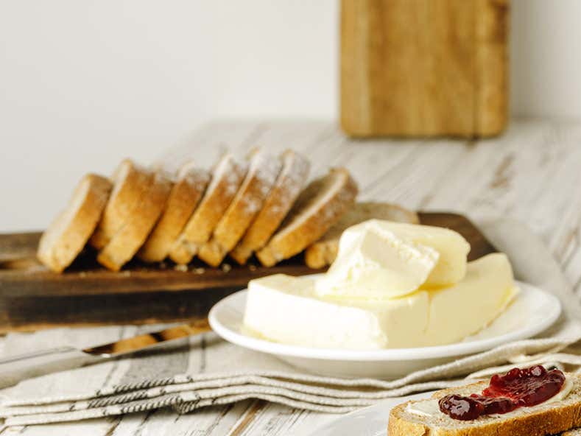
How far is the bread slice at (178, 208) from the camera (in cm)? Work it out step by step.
Opposite edges: (199, 167), (152, 262)
Physical size ≈ 6.1 cm
Size in the image = √((199 − 152)² + (262 − 167)²) = 106 px
Focal length ≈ 1820 px
Depth = focal length × physical size / size in the image = 1820 × 6.1 / 106 = 104.7 cm
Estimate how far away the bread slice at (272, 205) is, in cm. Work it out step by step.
Opposite edges: (299, 154), (241, 264)
Physical size ≈ 7.2 cm
Size in the image = √((299 − 241)² + (264 − 154)²) = 124 px
Depth = focal length × physical size / size in the image = 1820 × 7.2 / 124 = 105.7 cm
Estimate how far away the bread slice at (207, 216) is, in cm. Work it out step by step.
Opposite edges: (237, 159), (179, 264)
Physical size ≈ 6.9 cm
Size in the image = √((237 − 179)² + (264 − 159)²) = 120 px
Depth = focal length × physical size / size in the image = 1820 × 6.9 / 120 = 104.7 cm
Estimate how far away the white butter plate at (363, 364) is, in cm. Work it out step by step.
Opposite edges: (207, 322), (562, 311)
Physical size ≈ 16.8 cm
Size in the image = √((562 − 207)² + (322 − 311)²) = 355 px
Depth = focal length × physical size / size in the image = 1820 × 16.8 / 355 = 86.1 cm
